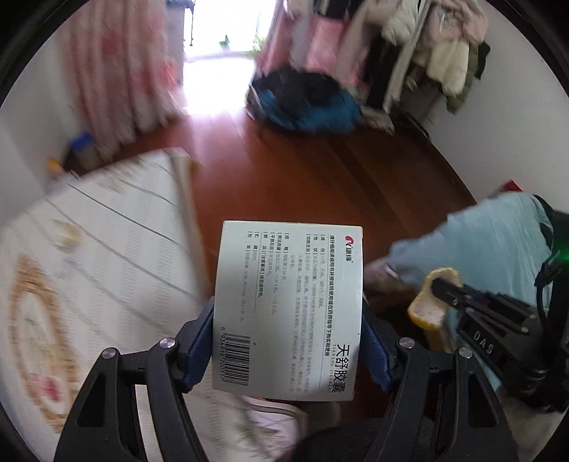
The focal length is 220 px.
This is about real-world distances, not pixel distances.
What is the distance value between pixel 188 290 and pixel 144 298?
0.064 metres

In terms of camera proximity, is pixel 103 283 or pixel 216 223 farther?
pixel 216 223

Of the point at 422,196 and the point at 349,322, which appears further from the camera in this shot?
the point at 422,196

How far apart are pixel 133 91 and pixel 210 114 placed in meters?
0.503

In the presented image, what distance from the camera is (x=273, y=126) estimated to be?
111.6 cm

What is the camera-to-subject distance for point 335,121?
102.8 cm

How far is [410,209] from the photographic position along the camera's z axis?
104.9 centimetres

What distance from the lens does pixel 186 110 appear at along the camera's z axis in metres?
1.071

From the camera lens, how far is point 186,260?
27.5cm

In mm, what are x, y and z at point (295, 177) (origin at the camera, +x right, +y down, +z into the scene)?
(42, -286, 962)

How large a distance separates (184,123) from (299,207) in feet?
2.746

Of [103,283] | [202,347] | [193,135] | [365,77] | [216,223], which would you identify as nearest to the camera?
[202,347]

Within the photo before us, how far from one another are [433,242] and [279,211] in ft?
2.019

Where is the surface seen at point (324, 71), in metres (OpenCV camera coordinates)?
(0.235, -1.048, 1.032)

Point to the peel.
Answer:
(432, 306)

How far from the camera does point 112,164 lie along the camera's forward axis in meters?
0.800

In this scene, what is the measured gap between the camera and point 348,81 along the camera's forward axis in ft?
3.289

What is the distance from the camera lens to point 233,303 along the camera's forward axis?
0.091 m

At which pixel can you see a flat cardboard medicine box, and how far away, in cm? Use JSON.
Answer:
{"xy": [288, 313], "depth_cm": 8.8}
